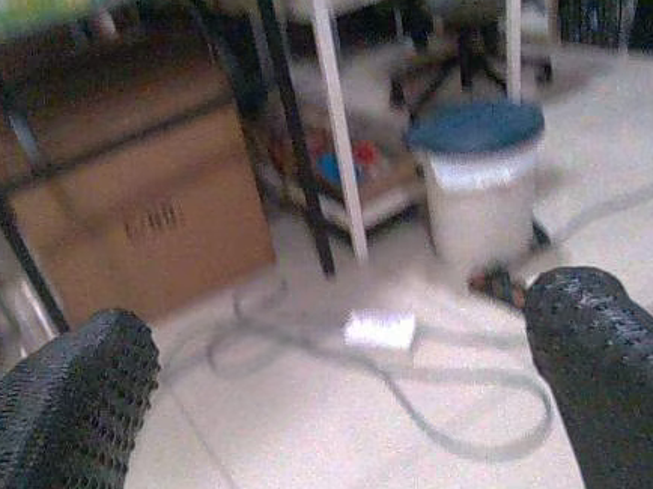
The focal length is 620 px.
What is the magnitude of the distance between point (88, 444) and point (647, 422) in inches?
2.60

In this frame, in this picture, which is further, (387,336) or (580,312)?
(387,336)

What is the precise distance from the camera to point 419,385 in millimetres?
1106

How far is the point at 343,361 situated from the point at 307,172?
407 mm

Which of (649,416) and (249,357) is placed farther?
(249,357)

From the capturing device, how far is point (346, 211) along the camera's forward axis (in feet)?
4.601

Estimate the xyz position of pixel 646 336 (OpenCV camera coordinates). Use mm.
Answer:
(39, 11, 76)

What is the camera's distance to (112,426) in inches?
3.19

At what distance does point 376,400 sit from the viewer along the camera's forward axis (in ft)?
3.585

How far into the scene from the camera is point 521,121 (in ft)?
3.996

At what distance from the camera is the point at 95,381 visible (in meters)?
0.077

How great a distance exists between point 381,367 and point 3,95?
0.811 m

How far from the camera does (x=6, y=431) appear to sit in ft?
0.209

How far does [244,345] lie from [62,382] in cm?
123.5

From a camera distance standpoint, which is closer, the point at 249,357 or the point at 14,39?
the point at 14,39

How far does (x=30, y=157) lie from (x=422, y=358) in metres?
0.781

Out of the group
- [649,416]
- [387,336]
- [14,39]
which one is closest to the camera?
[649,416]

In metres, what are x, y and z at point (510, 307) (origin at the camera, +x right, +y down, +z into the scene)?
(0.361, 0.126, 1.219)

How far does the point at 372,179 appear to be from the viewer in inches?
57.22

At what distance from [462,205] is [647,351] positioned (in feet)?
3.959

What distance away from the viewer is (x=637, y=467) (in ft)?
0.237

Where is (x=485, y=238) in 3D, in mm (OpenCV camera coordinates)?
(326, -11, 1287)

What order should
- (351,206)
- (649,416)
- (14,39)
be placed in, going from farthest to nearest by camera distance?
(351,206) > (14,39) > (649,416)
